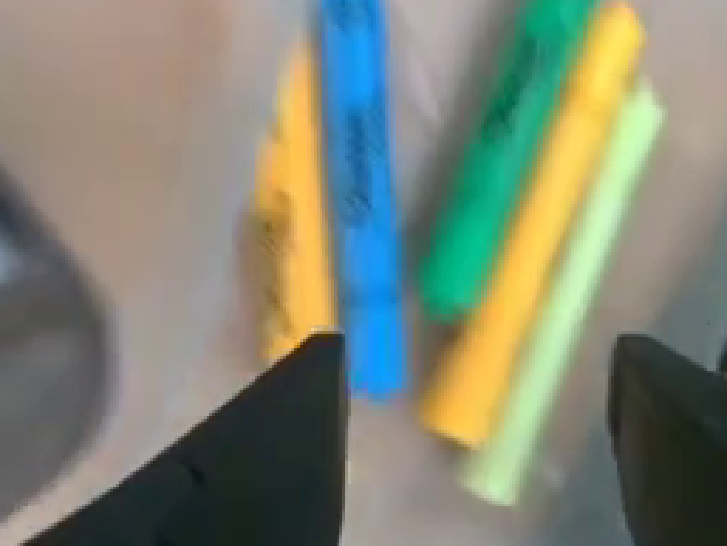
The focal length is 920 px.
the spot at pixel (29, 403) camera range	21.3 centimetres
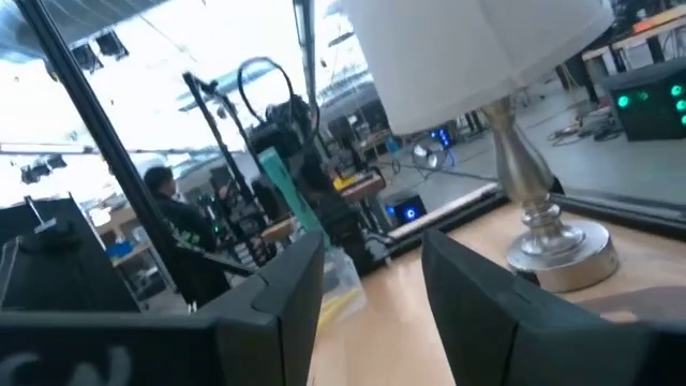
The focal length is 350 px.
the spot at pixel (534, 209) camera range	45.5 centimetres
